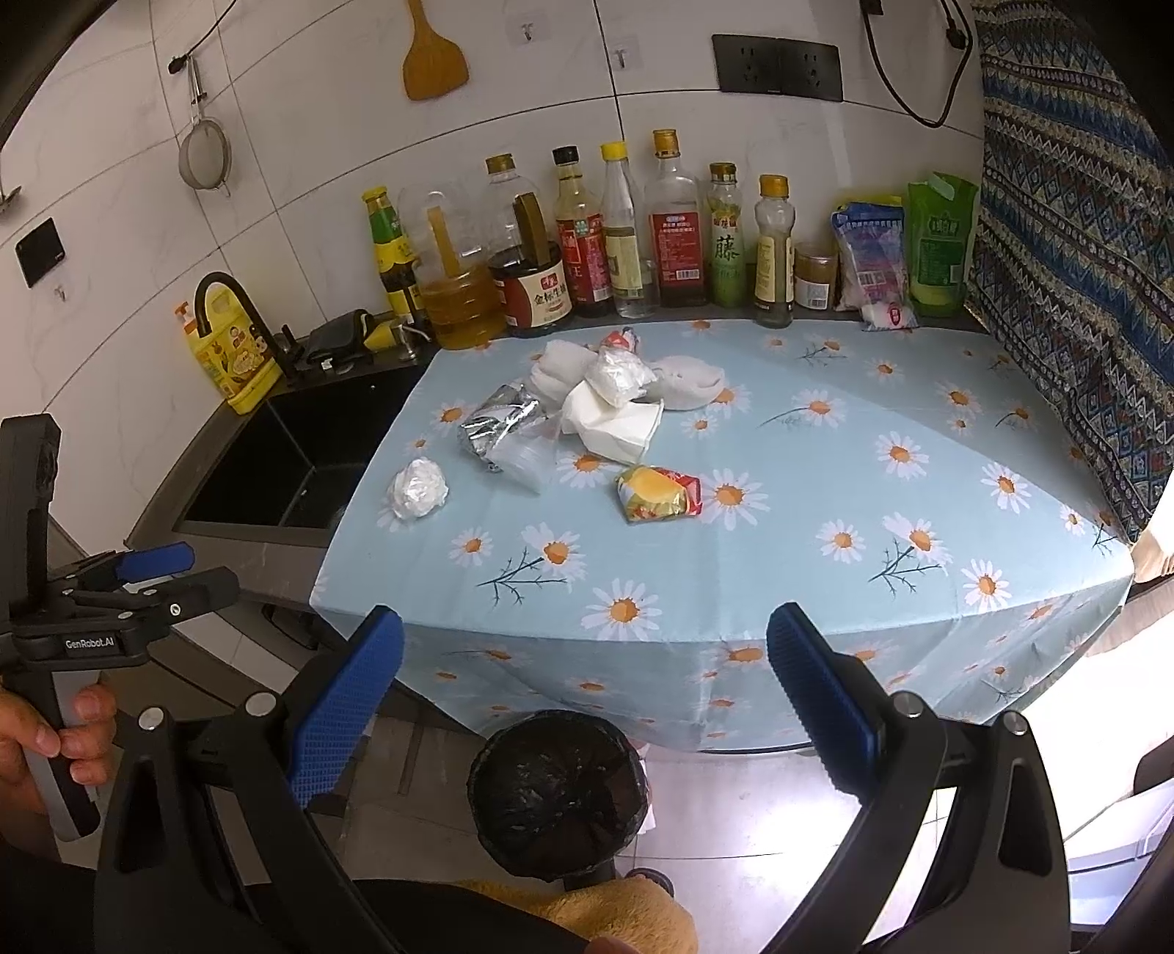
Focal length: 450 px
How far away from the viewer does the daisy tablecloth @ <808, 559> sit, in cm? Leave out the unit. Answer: 30.8
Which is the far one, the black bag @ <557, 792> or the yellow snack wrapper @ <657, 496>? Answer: black bag
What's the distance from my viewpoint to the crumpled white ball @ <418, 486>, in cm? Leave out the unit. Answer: 38.8
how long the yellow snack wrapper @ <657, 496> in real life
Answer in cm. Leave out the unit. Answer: 6.7
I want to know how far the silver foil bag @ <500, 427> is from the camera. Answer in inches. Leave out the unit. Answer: 16.0
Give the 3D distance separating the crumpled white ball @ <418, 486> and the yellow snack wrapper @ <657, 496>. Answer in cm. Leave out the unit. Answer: 21.0
